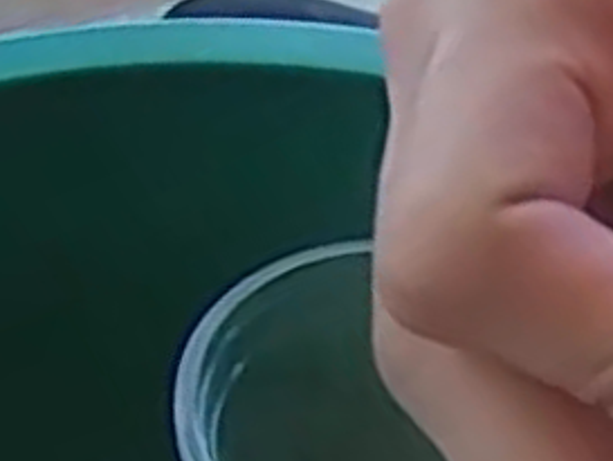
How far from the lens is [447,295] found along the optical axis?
0.151 meters

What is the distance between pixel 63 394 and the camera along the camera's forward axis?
1.245 ft

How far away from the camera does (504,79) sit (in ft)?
0.523

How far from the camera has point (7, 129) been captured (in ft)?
1.083

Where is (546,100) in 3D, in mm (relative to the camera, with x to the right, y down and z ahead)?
(26, -14, 158)

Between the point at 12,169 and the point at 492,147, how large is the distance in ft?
0.676

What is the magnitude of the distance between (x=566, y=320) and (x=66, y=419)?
0.832 ft

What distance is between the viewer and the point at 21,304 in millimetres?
362

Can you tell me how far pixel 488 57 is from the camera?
161 mm

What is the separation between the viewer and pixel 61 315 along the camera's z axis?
36.9 centimetres

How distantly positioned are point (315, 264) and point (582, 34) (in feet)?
0.549

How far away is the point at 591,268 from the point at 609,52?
0.028 m

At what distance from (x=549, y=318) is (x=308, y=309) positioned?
0.586ft

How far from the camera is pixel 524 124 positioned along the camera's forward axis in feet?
0.511

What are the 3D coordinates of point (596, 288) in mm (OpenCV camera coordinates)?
(30, 6, 149)

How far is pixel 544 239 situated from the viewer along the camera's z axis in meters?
0.149

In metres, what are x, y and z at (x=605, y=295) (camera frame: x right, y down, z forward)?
(0.031, 0.007, 0.149)
